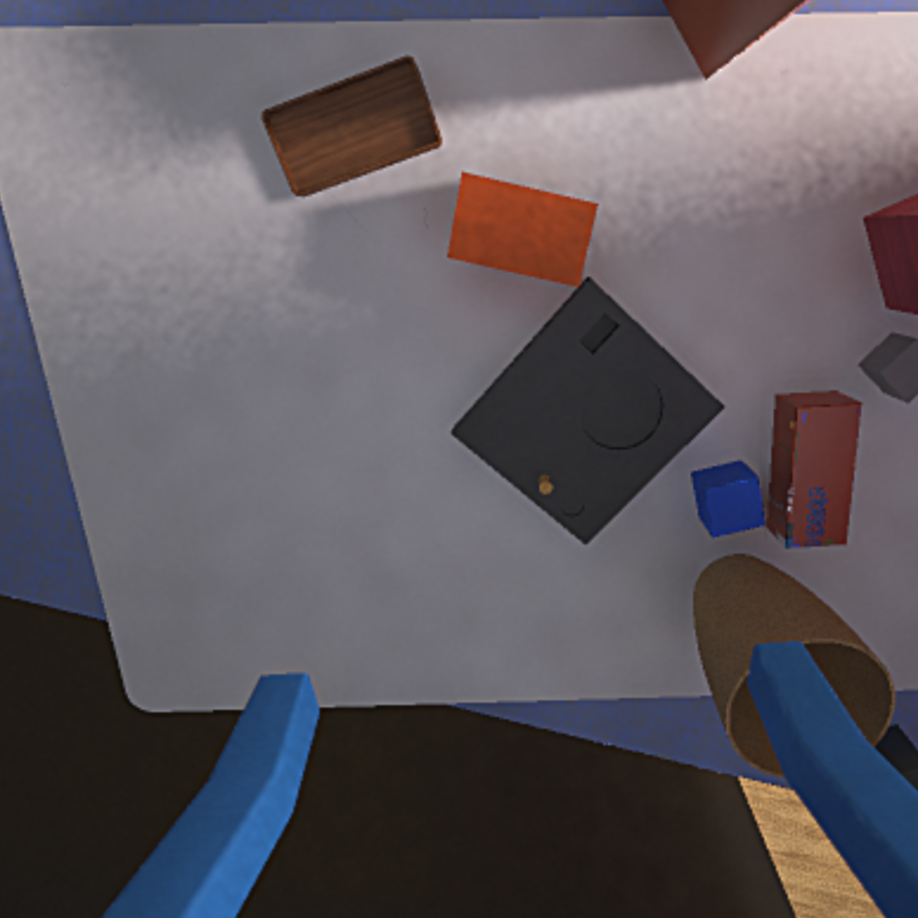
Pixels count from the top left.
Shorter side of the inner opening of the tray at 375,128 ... 40 millimetres
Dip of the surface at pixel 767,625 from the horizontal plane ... 88°
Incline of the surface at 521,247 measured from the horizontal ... 0°
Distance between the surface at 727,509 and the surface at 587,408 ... 102 millimetres
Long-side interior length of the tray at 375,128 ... 82 millimetres
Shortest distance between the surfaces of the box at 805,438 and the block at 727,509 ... 13 millimetres
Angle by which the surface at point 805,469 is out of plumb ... 89°
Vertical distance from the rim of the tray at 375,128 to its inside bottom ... 8 millimetres
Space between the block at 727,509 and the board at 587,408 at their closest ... 19 millimetres
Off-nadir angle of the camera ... 19°
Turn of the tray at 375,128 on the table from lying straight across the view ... 20°
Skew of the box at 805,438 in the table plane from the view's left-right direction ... 85°
